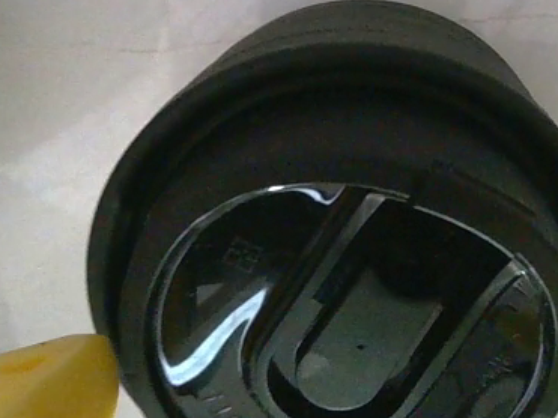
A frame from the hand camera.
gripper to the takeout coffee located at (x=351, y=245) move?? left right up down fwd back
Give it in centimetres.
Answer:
Using the gripper's own axes, the move from the fingertips to the takeout coffee located at (x=351, y=245) is 0.1 centimetres left, 2.3 centimetres up and 0.0 centimetres back.
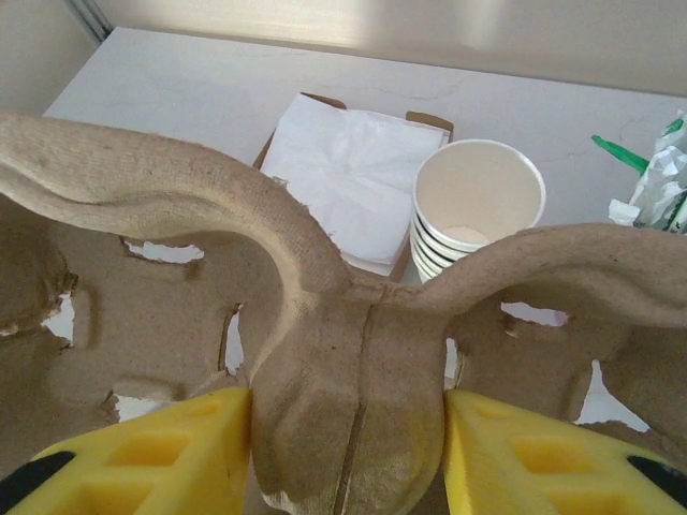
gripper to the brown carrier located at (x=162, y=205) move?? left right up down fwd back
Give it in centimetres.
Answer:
Using the gripper's own axes, the move from the fingertips to the brown carrier located at (x=162, y=205) is 3.3 centimetres left, 4.7 centimetres up and 0.2 centimetres forward.
